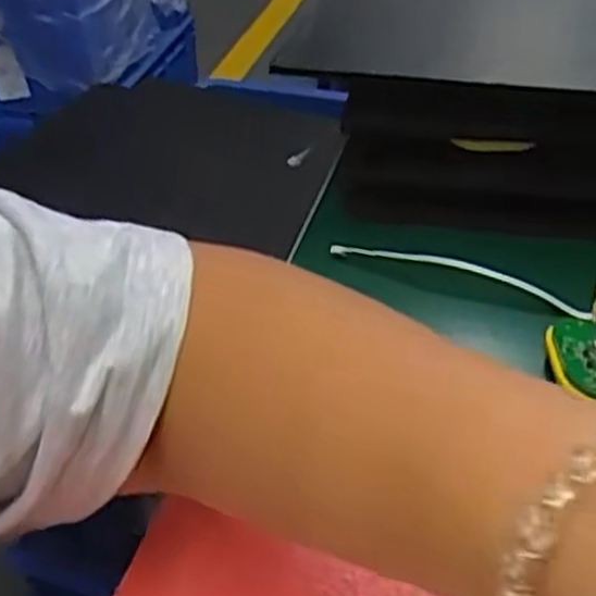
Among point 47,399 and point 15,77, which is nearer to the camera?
point 47,399

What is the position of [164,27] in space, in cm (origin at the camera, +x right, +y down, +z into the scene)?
(-28.5, -57.9, 178.2)

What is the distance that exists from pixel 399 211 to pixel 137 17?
4.262 feet

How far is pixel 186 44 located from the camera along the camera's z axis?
6.406 feet

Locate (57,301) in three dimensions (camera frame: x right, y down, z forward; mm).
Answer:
(-70, 1, 248)

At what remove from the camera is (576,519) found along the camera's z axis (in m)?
0.159

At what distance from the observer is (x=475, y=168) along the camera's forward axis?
19.39 inches

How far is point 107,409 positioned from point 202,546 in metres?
0.099

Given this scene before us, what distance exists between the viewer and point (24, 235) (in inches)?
10.13

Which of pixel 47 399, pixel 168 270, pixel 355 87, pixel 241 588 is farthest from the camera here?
pixel 355 87

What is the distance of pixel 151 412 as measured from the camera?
261mm

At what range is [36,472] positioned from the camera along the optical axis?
257 millimetres

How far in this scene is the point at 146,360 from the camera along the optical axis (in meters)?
0.257

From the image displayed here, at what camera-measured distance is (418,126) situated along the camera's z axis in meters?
0.470

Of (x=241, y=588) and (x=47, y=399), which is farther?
(x=241, y=588)

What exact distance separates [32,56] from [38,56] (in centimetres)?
1.2

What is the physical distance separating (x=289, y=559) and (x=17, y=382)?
0.134m

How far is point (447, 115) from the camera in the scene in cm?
46.5

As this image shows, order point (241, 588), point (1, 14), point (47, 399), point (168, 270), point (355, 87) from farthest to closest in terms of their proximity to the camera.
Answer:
point (1, 14) > point (355, 87) > point (241, 588) > point (168, 270) > point (47, 399)

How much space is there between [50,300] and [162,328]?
0.111ft

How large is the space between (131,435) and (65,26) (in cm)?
135.3

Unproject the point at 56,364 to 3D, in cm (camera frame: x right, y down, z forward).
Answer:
(-6.9, 1.9, 24.4)

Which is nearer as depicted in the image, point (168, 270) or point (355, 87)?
point (168, 270)
